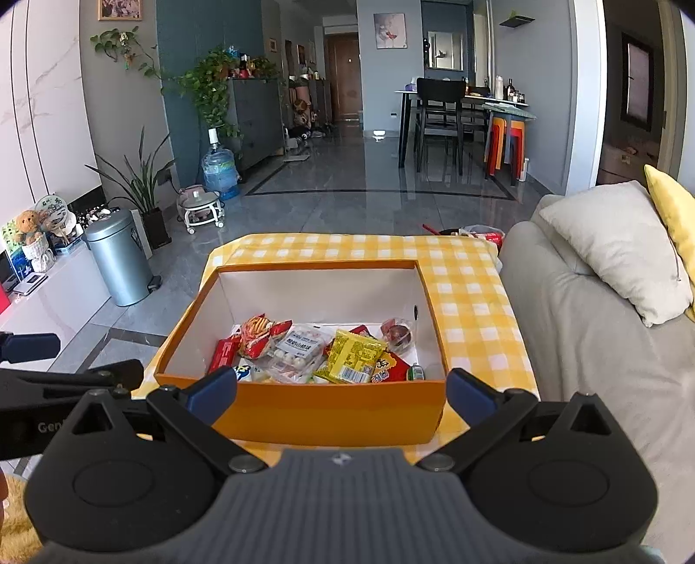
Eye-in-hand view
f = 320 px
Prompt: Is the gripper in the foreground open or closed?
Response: The gripper is open.

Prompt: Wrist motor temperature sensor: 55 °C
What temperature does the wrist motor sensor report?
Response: The wrist motor sensor reports a temperature of 55 °C.

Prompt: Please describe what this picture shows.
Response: The picture shows a black gripper facing an open orange-and-white box of packaged items on a yellow checked cloth, with a living area, potted plants and a dining area beyond.

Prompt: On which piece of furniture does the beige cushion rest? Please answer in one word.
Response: Sofa

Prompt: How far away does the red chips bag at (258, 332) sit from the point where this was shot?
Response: 43.4 centimetres

